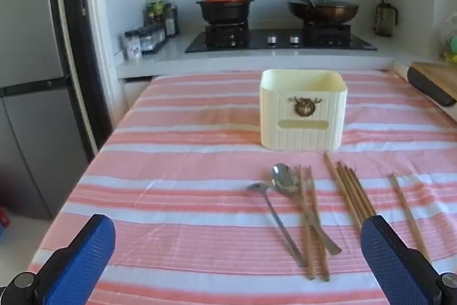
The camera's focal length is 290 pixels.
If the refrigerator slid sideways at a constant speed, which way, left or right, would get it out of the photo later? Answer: right
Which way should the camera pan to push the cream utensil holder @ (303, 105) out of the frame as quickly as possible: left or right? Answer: left
